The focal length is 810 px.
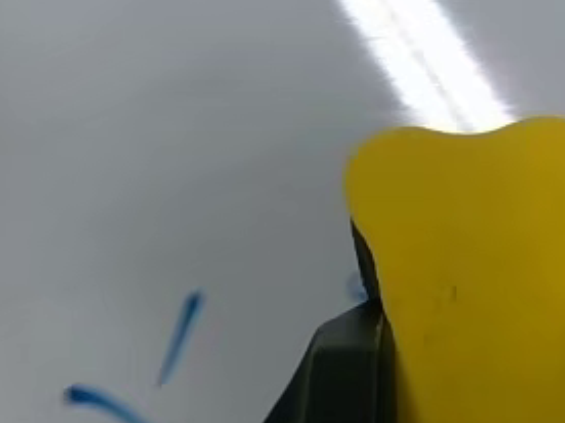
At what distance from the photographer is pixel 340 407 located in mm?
73

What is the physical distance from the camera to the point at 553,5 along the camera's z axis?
0.131 m

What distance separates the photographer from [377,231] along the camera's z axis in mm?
96

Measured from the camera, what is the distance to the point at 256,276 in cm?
13.2

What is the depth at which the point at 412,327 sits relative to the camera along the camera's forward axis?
0.292 ft

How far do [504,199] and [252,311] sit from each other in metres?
0.051

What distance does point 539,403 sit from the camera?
8.2cm

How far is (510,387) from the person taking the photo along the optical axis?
0.274ft

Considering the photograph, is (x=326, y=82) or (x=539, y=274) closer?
(x=539, y=274)

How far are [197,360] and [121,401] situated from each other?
1.4 centimetres

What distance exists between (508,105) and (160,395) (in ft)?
0.240

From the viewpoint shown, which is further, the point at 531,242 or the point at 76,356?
the point at 76,356

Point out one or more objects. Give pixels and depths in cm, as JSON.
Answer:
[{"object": "eraser", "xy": [494, 417], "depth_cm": 8.3}]

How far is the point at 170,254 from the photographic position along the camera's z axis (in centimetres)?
13.7

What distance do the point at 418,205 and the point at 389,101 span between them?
42mm

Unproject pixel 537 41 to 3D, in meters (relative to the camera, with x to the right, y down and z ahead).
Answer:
(0.042, -0.028, 0.130)

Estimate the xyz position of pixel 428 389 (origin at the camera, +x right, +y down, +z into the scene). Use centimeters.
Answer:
(1.6, 1.9, 8.6)

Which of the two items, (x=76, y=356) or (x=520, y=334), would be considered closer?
(x=520, y=334)
